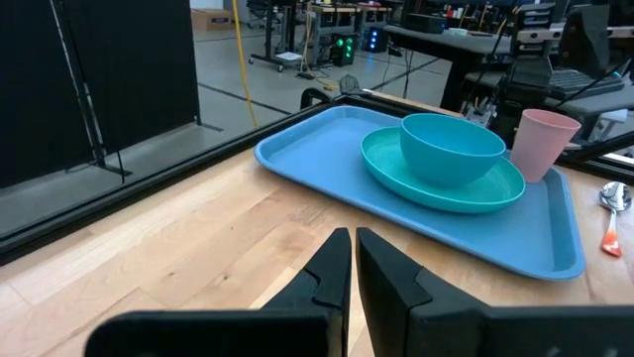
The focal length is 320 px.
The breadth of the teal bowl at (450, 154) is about 12.7 centimeters.
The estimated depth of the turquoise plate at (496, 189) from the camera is 47.7 centimeters.
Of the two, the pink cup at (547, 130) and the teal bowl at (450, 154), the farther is the pink cup.
